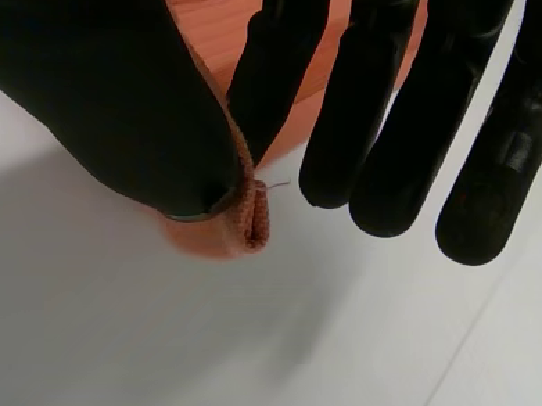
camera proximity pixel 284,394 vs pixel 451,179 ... pixel 284,394
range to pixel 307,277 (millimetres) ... 215
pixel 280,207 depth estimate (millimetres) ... 222
